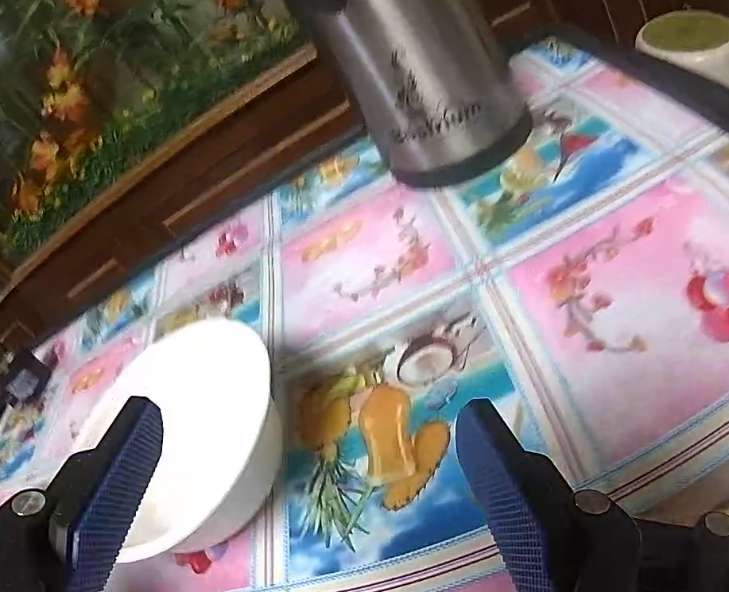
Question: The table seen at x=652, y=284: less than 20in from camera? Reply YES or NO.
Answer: YES

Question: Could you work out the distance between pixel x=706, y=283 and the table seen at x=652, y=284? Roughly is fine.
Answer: 1in

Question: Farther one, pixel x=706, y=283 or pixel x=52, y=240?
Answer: Pixel x=52, y=240

